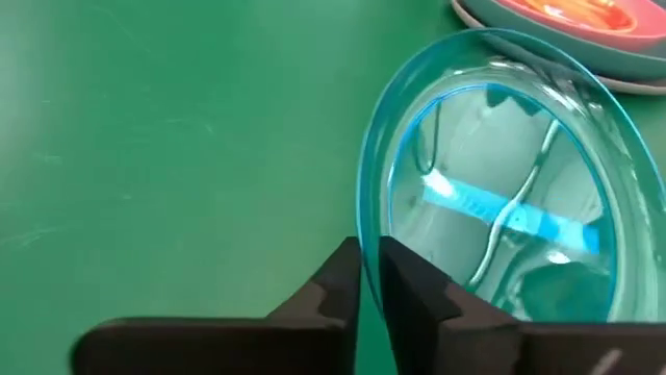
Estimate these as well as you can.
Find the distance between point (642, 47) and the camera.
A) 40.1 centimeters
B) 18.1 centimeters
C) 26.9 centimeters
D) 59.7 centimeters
C) 26.9 centimeters
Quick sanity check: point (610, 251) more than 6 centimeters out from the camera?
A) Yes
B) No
A) Yes
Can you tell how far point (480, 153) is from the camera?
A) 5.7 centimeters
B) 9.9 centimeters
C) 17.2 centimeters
C) 17.2 centimeters
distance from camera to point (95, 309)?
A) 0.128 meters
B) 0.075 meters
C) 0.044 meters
A) 0.128 meters
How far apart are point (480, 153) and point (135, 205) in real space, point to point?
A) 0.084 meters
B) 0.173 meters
B) 0.173 meters
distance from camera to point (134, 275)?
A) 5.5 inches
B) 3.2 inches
A) 5.5 inches
